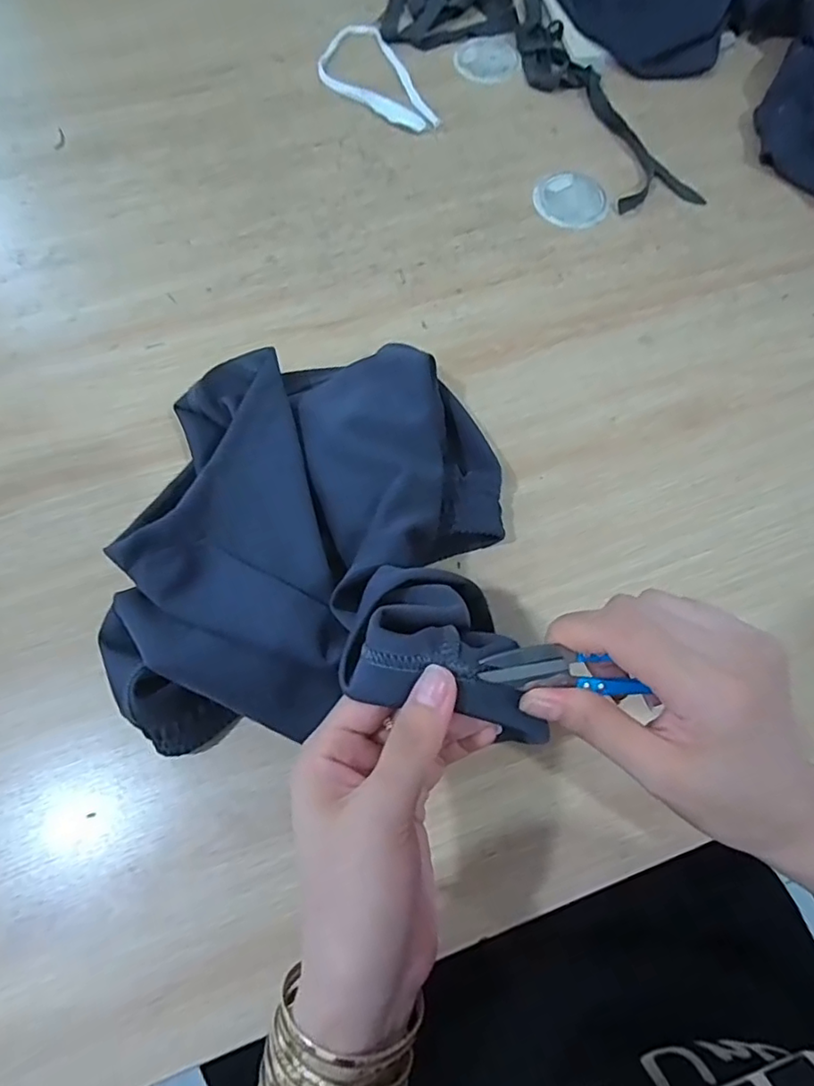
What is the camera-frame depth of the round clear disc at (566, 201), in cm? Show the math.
Edges: (532, 201), (607, 201)
Actual size across the line of sight: about 6.7 cm
Size in the image = 607 - 532 = 75 px
Focal length: about 590 px
Depth = focal length * actual size / size in the image = 590 * 6.7 / 75 = 52.7 cm
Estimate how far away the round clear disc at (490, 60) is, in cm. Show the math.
Edges: (453, 61), (520, 61)
Actual size across the line of sight: about 6.6 cm
Size in the image = 520 - 453 = 67 px
Depth = focal length * actual size / size in the image = 590 * 6.6 / 67 = 58.1 cm
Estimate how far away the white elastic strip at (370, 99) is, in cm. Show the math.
Edges: (343, 28), (420, 133)
Actual size across the line of sight: about 12.6 cm
Size in the image = sqrt((420 - 343)^2 + (133 - 28)^2) = 130 px
Depth = focal length * actual size / size in the image = 590 * 12.6 / 130 = 57.2 cm
